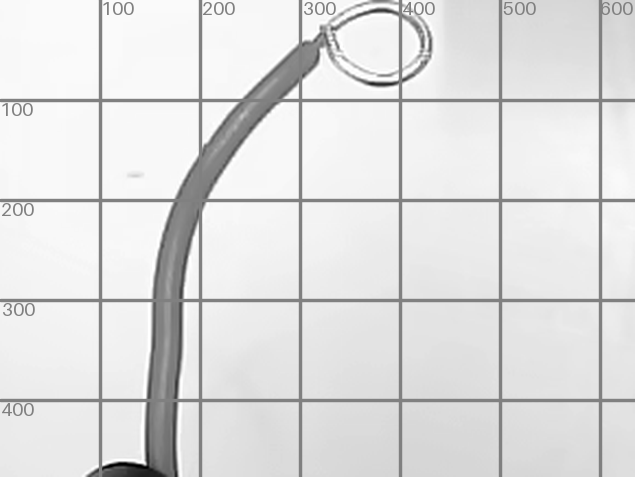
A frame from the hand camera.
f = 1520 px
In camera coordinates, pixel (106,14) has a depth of 28.7 cm.
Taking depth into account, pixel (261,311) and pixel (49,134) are 5.4 cm apart.
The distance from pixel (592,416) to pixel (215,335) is 6.7 cm.
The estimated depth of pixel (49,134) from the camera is 27.9 cm.
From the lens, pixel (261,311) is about 26.4 cm away.
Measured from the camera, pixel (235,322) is 26.4 cm away.
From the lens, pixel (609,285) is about 26.0 cm away.
